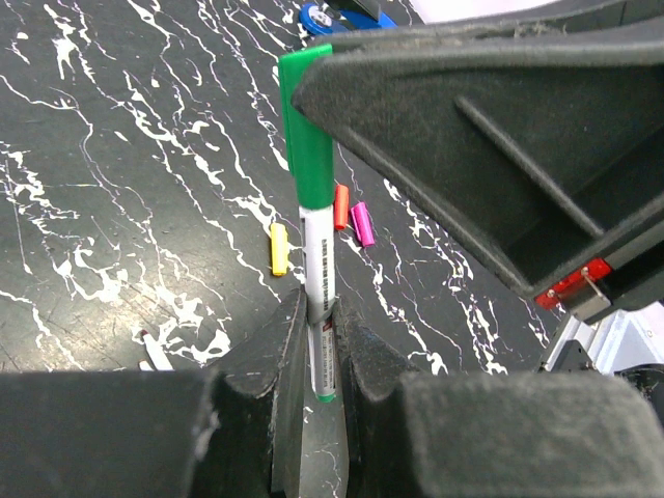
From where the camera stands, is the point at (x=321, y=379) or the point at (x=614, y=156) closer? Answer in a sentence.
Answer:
The point at (x=614, y=156) is nearer.
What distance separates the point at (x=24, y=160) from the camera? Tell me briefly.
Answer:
Around 27 cm.
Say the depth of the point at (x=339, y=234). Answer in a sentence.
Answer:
It's about 38 cm away.
